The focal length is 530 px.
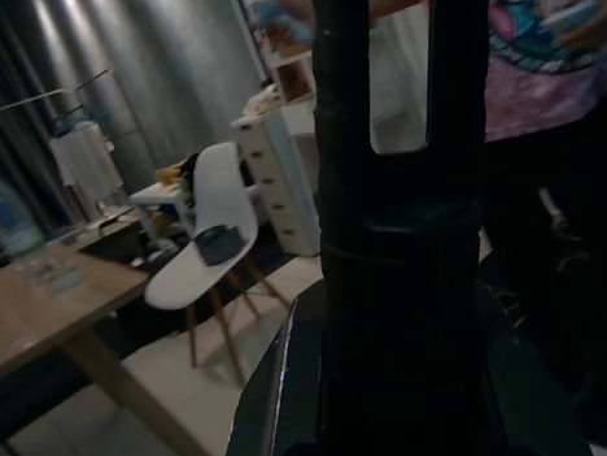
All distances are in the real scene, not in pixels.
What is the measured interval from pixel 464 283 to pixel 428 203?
0.040 ft

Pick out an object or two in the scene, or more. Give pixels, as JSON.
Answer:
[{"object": "person", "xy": [549, 11]}]

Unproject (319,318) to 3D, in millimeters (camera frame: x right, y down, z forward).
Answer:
(3, 14, 81)

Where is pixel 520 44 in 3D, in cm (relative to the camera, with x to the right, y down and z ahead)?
(36.2, -30.4, 83.0)

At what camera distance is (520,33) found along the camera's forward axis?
82.1cm

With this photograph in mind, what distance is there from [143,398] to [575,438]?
1.094 meters

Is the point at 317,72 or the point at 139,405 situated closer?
the point at 317,72

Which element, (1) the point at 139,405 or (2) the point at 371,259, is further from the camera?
(1) the point at 139,405

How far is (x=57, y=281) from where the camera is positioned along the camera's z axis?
1.216 meters

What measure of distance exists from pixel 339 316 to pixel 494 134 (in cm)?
95.7

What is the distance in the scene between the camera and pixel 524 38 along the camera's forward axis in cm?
82.1

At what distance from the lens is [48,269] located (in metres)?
1.256

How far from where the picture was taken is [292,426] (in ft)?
0.216

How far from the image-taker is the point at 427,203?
6.6cm

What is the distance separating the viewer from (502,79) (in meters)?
0.876

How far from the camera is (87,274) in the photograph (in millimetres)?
1156

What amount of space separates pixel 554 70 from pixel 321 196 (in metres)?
0.891
